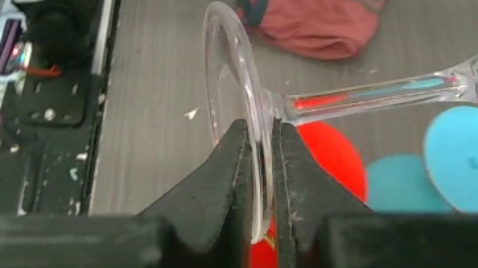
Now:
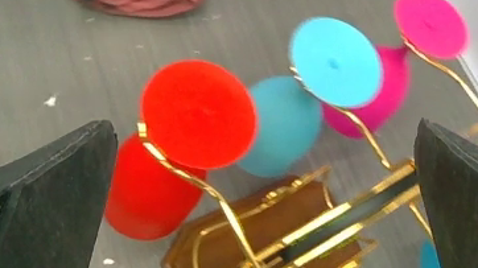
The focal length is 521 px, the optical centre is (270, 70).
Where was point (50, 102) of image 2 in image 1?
[191, 115]
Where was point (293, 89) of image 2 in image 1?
[422, 176]
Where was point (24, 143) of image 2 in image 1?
[157, 146]
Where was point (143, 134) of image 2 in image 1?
hidden
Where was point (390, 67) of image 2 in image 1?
out of view
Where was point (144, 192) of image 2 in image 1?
hidden
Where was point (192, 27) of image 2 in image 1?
[344, 75]
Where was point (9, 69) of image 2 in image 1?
[165, 74]
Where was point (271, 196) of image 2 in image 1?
out of view
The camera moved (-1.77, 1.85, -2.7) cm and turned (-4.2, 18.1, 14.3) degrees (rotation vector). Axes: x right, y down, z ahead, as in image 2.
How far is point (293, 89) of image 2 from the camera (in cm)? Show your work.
Same point in image 1: (422, 176)
Lens distortion: small
Corrected for the turn = (422, 176) rotated by (4.2, -18.1, -14.3) degrees = (270, 114)
Shift in y = 114 - 89 = 25 px
Pixels from centre = 114 - 70 = 44 px
Depth = (focal length * move down - pixels from centre * move ahead) / shift = (521 * 1.85 - 44 * (-2.7)) / 25 = (963.85 - (-118.8)) / 25 = 1082.65 / 25 = 43.3 cm
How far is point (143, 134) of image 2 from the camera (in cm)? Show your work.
Same point in image 1: hidden, so can't triangulate
Depth ~ 30.2 cm
